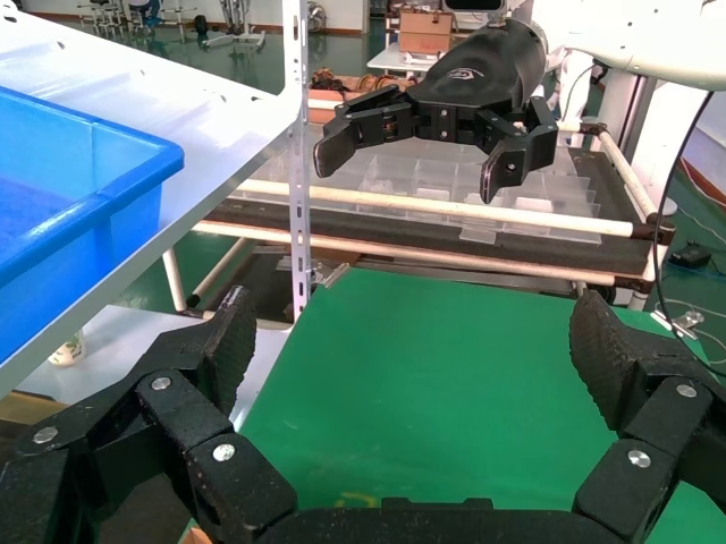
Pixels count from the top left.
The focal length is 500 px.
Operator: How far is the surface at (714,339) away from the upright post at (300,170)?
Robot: 2042 millimetres
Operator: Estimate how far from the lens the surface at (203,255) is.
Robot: 2182 millimetres
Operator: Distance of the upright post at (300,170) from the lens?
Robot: 683 millimetres
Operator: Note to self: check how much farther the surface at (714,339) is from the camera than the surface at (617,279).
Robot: 1015 millimetres
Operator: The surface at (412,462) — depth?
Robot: 537 millimetres
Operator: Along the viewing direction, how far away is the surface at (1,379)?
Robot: 259 millimetres
